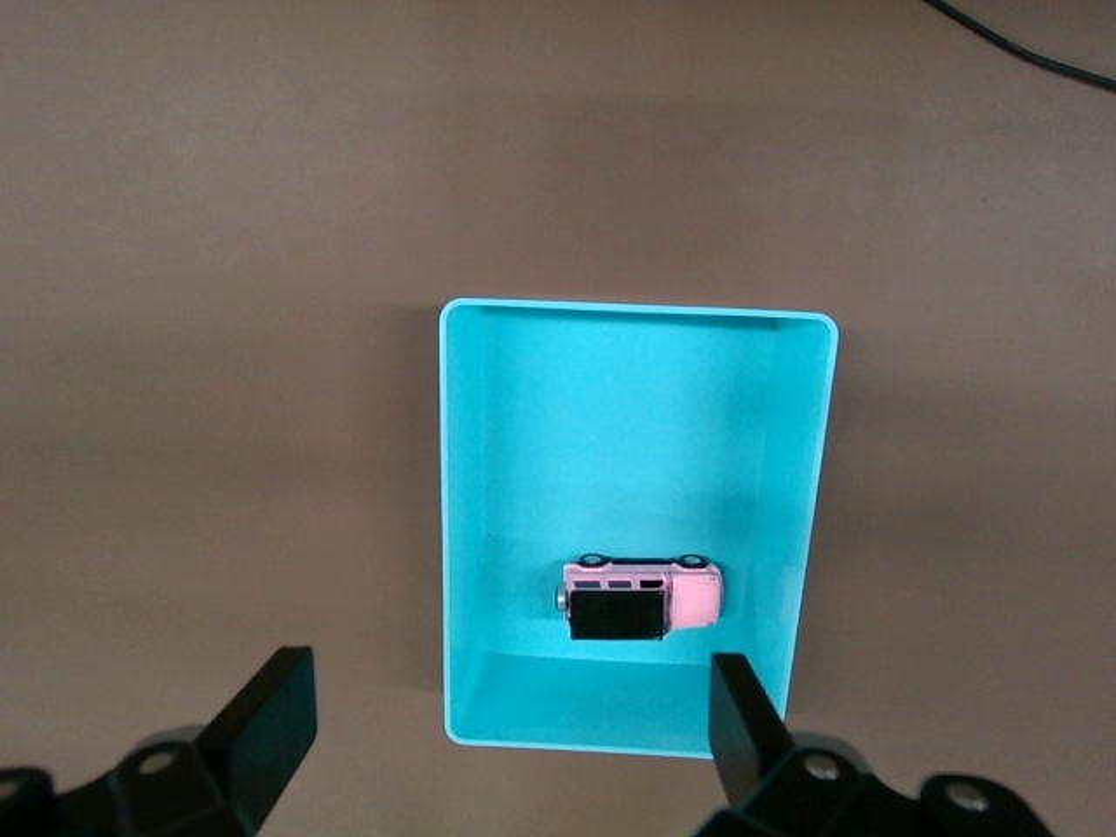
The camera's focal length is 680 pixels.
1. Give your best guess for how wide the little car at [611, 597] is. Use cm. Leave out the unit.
5.9
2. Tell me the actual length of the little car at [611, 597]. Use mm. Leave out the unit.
124
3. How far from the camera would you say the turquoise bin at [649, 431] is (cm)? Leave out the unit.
52.0
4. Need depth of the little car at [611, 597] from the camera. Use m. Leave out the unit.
0.484
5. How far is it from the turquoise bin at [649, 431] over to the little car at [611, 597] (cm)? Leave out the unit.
12.8
